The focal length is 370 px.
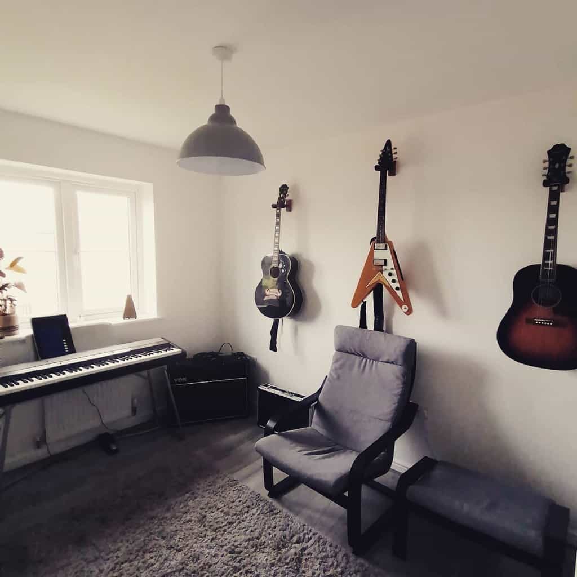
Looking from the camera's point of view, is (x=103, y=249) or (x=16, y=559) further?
(x=103, y=249)

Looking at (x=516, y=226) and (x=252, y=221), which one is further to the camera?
(x=252, y=221)

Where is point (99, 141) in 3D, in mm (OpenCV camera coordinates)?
(-1441, -1123, 2848)

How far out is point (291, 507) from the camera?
224cm

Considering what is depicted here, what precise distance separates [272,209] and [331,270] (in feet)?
2.68

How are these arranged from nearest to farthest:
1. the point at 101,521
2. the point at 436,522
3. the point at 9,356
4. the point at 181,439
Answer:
1. the point at 436,522
2. the point at 101,521
3. the point at 9,356
4. the point at 181,439

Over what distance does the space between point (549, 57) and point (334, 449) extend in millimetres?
2272

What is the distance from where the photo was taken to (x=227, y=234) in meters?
3.69

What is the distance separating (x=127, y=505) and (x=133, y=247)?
81.7 inches

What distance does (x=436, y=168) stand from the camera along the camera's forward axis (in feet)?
7.66

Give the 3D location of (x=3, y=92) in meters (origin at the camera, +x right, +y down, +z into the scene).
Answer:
(-1.59, -1.10, 2.09)

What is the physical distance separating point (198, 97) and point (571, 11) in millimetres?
1690

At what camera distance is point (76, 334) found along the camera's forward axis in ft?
9.29

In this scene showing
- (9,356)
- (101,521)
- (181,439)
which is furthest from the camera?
(181,439)

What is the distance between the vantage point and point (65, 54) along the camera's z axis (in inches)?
64.6

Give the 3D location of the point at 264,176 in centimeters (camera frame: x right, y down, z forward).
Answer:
(-21, -99, 330)

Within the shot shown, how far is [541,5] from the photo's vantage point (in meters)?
1.29

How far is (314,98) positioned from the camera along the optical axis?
2121mm

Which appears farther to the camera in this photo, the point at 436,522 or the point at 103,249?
the point at 103,249

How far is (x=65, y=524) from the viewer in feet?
6.82

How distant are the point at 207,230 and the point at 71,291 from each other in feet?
4.21

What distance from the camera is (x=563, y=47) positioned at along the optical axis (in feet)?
5.13

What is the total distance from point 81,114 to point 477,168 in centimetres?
250
